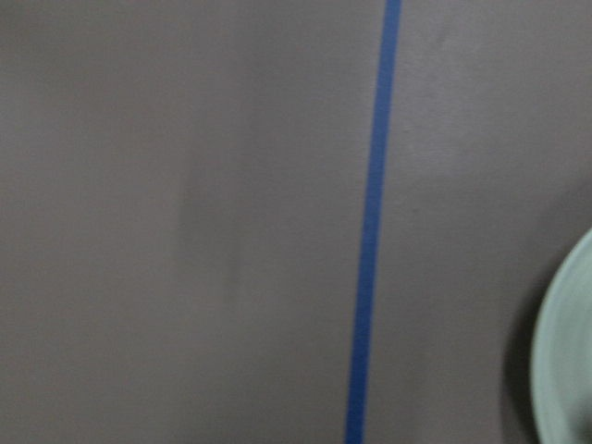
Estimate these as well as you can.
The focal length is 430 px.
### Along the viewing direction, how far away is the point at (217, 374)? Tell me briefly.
Maybe 0.257 m.

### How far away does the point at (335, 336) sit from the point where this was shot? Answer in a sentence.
That's 0.254 m.

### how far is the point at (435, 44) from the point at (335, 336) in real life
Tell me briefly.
Close to 0.197 m.

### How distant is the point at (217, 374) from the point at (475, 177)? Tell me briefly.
0.197 m or so.

